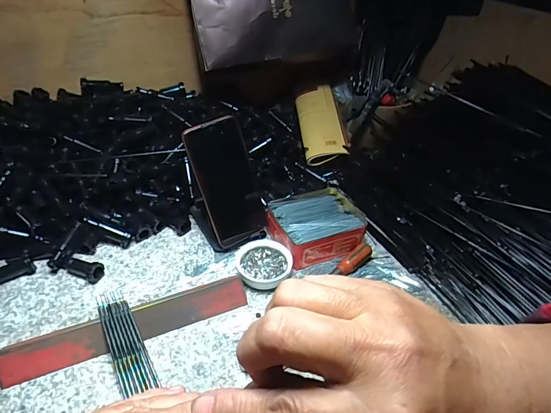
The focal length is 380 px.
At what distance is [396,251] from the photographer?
22.16 inches

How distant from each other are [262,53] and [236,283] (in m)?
0.392

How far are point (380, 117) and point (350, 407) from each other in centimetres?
71.9

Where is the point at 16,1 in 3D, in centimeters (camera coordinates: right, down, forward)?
(-37.9, -30.0, 55.6)

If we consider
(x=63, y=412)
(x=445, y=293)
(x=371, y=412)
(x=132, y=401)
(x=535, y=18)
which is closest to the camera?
(x=371, y=412)

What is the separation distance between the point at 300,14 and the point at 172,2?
22.1 cm

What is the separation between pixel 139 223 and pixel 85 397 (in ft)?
0.779

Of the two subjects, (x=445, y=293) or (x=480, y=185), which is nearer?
(x=445, y=293)

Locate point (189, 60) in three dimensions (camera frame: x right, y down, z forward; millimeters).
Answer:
(-160, -273, 711)

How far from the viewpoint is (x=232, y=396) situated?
0.154 meters

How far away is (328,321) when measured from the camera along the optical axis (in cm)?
14.4

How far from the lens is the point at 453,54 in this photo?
793mm

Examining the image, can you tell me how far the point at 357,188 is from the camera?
669mm

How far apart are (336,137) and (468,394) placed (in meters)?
0.594

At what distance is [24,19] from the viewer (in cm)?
56.8

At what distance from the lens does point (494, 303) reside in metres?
0.481

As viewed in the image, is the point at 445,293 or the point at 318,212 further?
the point at 318,212

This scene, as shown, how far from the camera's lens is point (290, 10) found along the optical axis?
0.625 m

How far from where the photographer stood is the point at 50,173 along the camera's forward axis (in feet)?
1.799

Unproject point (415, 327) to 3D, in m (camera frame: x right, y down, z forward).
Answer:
(0.055, 0.048, 0.149)

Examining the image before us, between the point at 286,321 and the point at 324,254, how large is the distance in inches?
15.69

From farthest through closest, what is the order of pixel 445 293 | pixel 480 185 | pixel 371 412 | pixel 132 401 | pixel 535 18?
pixel 535 18 > pixel 480 185 > pixel 445 293 > pixel 132 401 > pixel 371 412

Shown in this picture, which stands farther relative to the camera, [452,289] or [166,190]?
[166,190]
